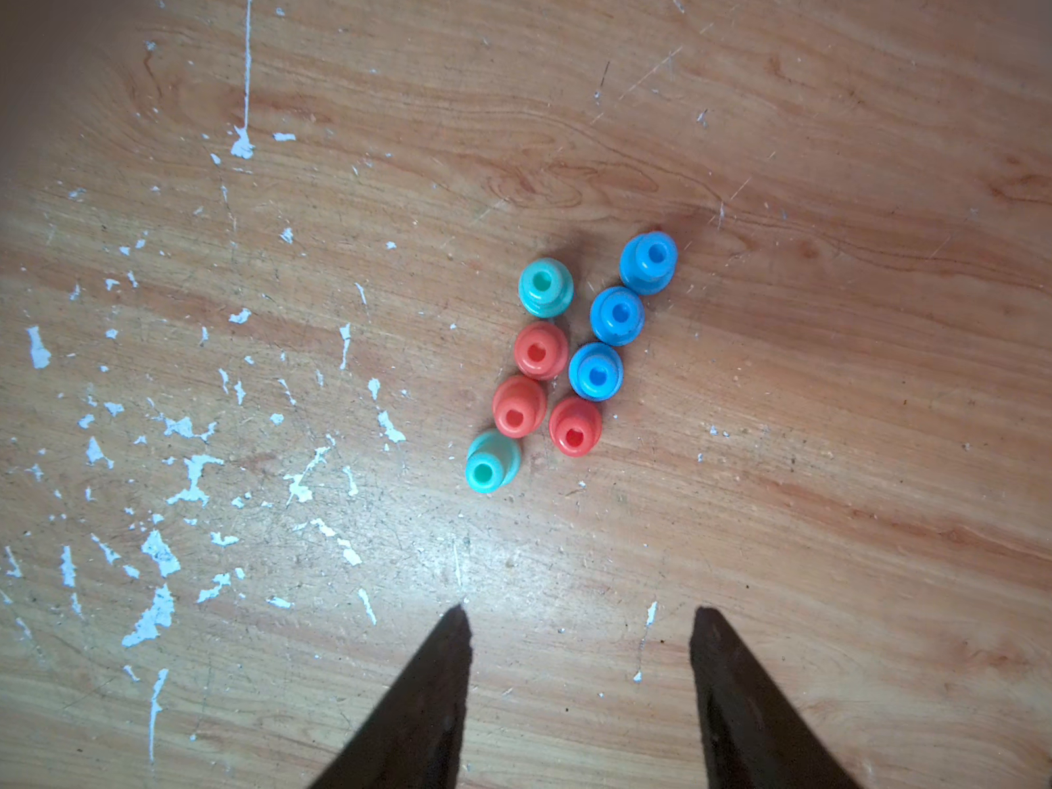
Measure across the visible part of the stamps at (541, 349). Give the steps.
Actual size ~ 2.3 cm
Edge pixels: (531, 377), (552, 324)
Size in pixels = sqrt((552 - 531)**2 + (377 - 324)**2) = 57 px
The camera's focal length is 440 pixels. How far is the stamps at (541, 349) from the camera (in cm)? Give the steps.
Depth = focal length * actual size / size in pixels = 440 * 2.3 / 57 = 17.8 cm
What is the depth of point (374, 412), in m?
0.224
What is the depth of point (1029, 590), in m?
0.237
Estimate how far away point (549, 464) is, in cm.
22.7
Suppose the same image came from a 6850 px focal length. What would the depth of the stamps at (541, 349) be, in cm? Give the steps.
Depth = focal length * actual size / size in pixels = 6850 * 2.3 / 57 = 276.4 cm
